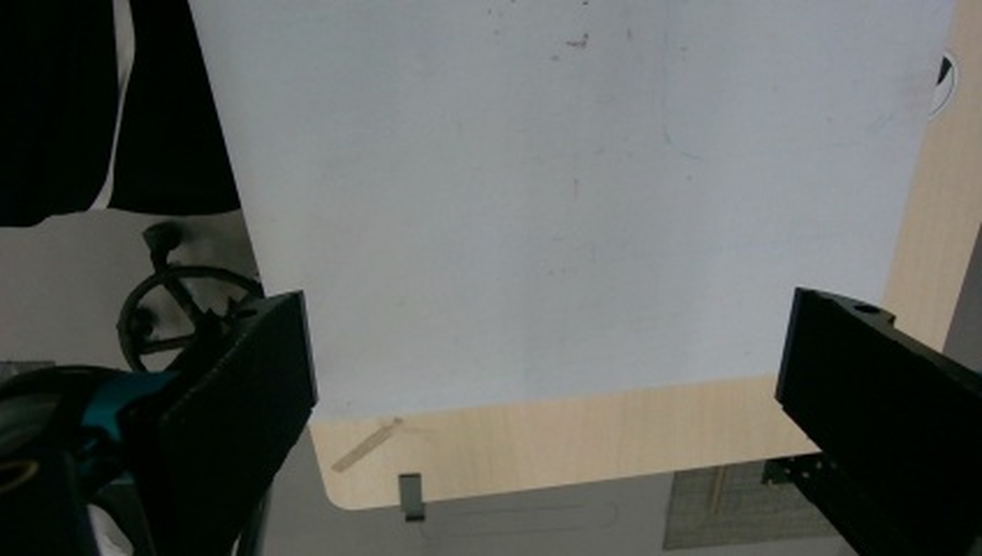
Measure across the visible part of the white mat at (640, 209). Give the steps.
Actual span ≈ 51.5 cm
Edge pixels: (244, 209), (902, 209)
Span in the image = 902 − 244 = 658 px
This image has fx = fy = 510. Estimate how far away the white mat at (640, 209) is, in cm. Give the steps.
Depth = focal length × actual span ÷ span in the image = 510 × 51.5 ÷ 658 = 39.9 cm
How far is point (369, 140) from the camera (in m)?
0.35
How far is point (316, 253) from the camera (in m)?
0.38
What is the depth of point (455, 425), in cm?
47.1
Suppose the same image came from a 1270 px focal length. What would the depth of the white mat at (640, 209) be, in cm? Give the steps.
Depth = focal length × actual span ÷ span in the image = 1270 × 51.5 ÷ 658 = 99.4 cm
